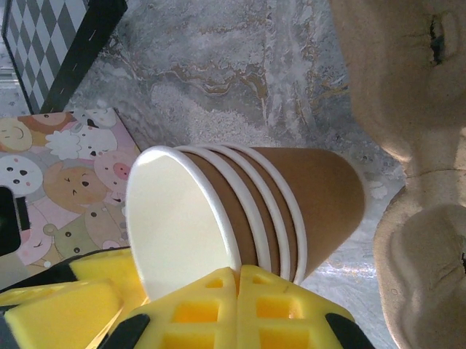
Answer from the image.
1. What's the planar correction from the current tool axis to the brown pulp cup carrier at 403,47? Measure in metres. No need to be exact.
Right: 0.07 m, then up: 0.07 m.
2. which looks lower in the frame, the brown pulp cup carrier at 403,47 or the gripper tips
The gripper tips.
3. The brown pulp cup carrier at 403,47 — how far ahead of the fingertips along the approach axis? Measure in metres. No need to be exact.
Roughly 0.06 m.
